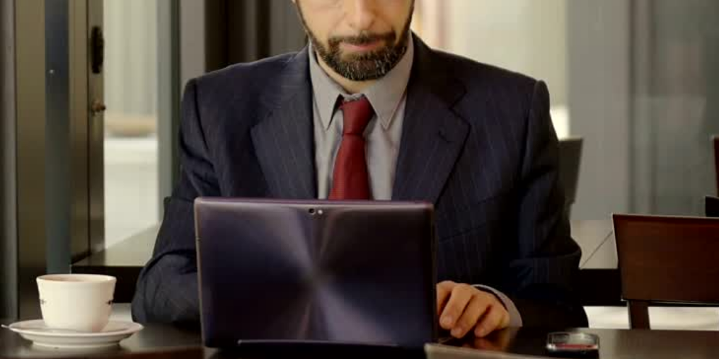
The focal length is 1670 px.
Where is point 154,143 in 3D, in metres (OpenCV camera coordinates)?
(-0.52, -0.09, 4.19)

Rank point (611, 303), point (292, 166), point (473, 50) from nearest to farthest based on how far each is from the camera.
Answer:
point (292, 166)
point (611, 303)
point (473, 50)

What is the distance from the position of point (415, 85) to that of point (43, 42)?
805 mm

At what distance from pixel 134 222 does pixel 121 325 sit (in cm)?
201

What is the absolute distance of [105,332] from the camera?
197 cm

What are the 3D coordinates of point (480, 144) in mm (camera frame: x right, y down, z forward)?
(181, -52, 2498)

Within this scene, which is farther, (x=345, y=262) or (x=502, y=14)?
(x=502, y=14)

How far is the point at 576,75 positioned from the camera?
15.1 feet

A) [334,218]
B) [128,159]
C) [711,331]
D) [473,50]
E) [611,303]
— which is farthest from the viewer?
[473,50]

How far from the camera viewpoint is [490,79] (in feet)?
8.43

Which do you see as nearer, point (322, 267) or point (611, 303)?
point (322, 267)

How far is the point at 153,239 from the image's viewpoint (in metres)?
4.05

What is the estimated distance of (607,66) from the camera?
4581mm

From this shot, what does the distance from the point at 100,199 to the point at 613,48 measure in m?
1.60

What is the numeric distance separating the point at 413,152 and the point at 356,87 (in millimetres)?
145

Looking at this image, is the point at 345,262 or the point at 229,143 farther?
the point at 229,143

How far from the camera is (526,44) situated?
4619mm

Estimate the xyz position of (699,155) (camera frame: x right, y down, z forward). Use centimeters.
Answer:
(93, -7, 457)

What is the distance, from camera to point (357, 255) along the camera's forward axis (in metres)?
1.78

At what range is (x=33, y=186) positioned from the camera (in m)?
2.98

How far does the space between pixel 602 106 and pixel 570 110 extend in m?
0.09

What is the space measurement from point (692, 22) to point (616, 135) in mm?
368

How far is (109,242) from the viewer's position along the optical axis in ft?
12.4
